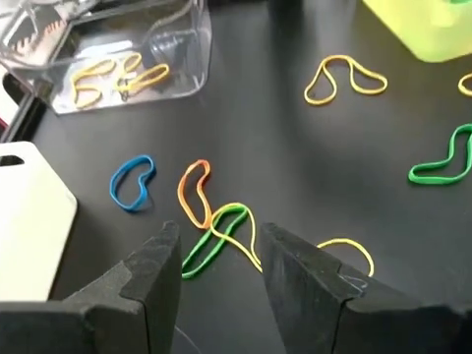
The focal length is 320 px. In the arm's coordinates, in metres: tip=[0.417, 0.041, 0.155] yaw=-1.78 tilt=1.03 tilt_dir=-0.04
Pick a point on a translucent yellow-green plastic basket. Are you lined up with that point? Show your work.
Translucent yellow-green plastic basket: pixel (443, 29)
Where the gripper would land, going straight down: (264, 333)
Error right in the picture ≈ 0.199 m
Error up in the picture ≈ 0.233 m
Picture right, in the arm's axes = (cos(yaw), sin(yaw)) = (cos(-1.78), sin(-1.78)) = (-0.208, -0.978)
Picture up, in the arm's axes = (-sin(yaw), cos(yaw)) = (0.978, -0.208)
Move = error right × picture right + error up × picture up = 0.199 × (-0.208, -0.978) + 0.233 × (0.978, -0.208) = (0.186, -0.243) m
Goal = tip + move = (0.417, 0.041) + (0.186, -0.243) = (0.603, -0.202) m
Distance to move = √(0.186² + (-0.243)²) = 0.306 m
Lined up (within 0.02 m)? 0.306 ≥ 0.02, so no
